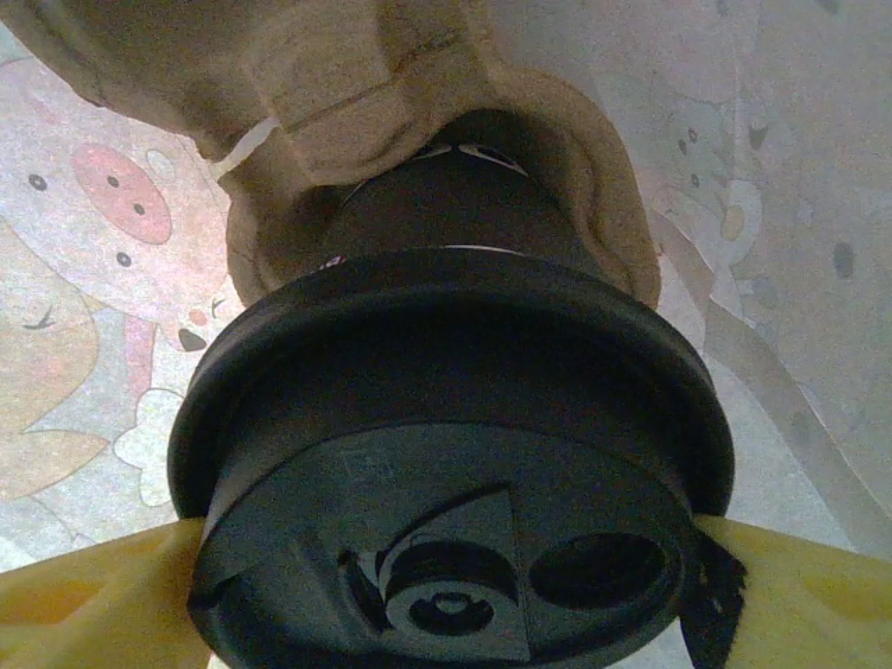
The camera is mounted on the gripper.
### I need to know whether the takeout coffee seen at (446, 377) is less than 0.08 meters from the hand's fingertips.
Yes

